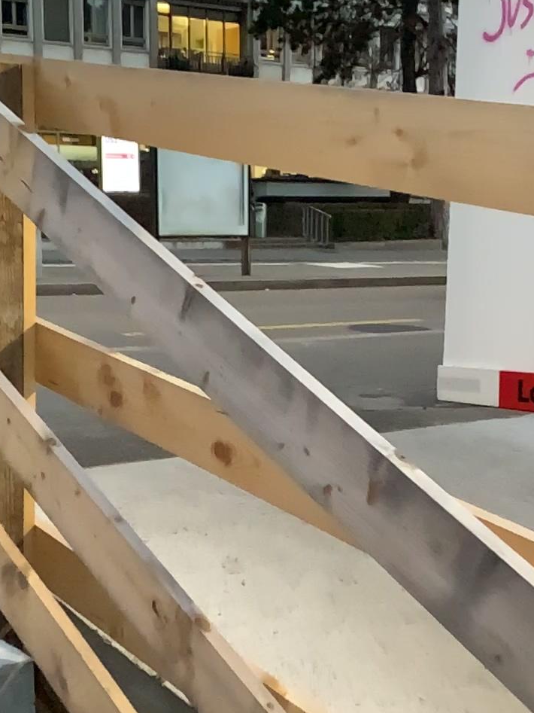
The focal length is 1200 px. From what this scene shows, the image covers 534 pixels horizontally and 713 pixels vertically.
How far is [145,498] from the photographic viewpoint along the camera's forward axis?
3113 millimetres

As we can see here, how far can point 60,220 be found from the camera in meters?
1.96

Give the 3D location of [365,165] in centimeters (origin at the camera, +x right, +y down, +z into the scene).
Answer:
(13, -26, 165)

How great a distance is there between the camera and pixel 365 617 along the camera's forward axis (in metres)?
2.58

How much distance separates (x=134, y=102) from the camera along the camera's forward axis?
208 cm

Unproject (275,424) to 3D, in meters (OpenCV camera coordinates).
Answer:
(0.01, 0.09, 1.62)

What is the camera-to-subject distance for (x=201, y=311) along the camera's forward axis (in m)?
1.68

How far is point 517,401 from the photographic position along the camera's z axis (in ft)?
15.0

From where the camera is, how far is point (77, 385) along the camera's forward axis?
2250 mm

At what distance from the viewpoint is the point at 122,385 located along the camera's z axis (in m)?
2.14

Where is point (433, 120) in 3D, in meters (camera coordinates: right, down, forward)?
(0.21, -0.30, 1.55)

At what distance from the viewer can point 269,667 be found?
7.43 feet
